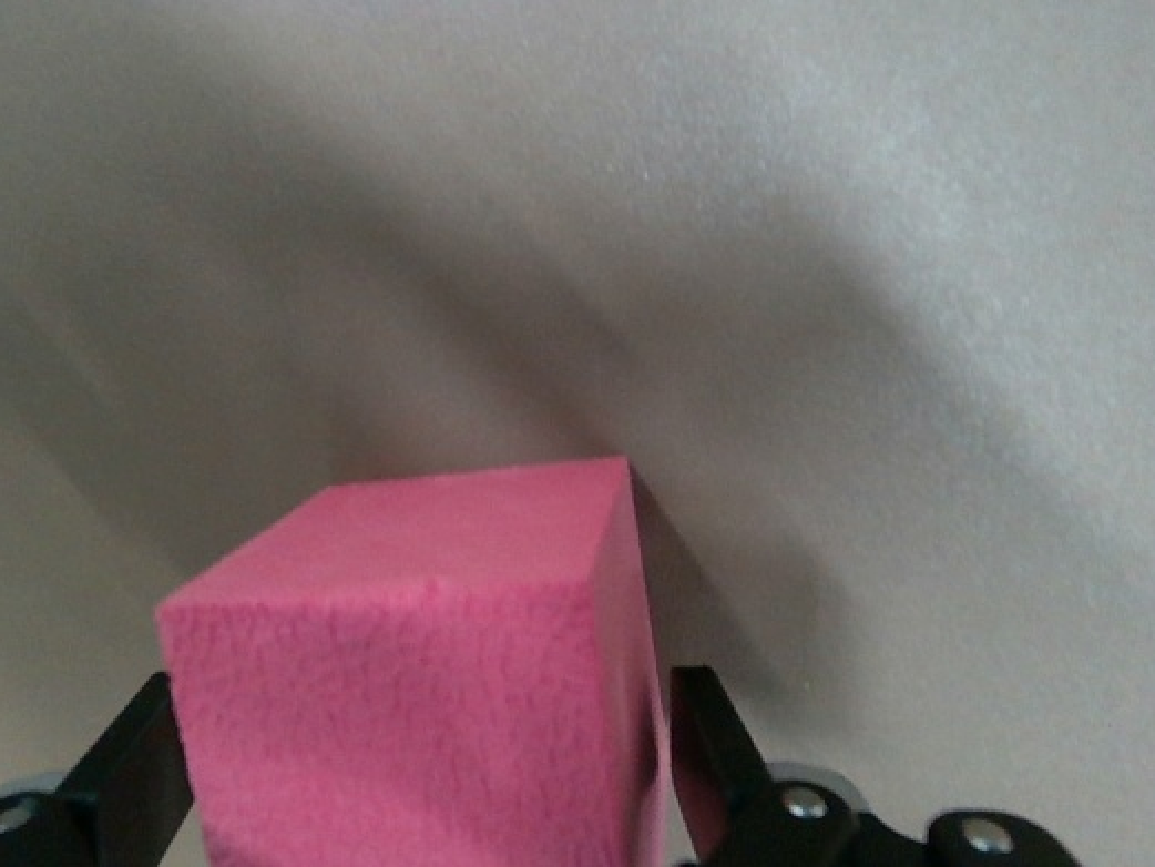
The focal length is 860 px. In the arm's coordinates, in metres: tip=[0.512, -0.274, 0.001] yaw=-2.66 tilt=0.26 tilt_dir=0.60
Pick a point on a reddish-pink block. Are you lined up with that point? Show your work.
Reddish-pink block: pixel (422, 706)
Going straight down, the gripper lands at: (436, 688)
Error right in the picture ≈ 0.017 m
Error up in the picture ≈ 0.028 m, ignoring height (the point only appears below the landing spot because of the viewpoint)
Picture right, in the arm's axes = (cos(yaw), sin(yaw)) = (cos(-2.66), sin(-2.66)) = (-0.886, -0.463)
Picture up, in the arm's axes = (-sin(yaw), cos(yaw)) = (0.463, -0.886)
Move = error right · picture right + error up · picture up = 0.017 · (-0.886, -0.463) + 0.028 · (0.463, -0.886) = (-0.002, -0.033) m
New position = tip + move = (0.512, -0.274) + (-0.002, -0.033) = (0.510, -0.307) m
Distance to move = √((-0.002)² + (-0.033)²) = 0.033 m
Lined up (within 0.02 m)? 0.033 ≥ 0.02, so no
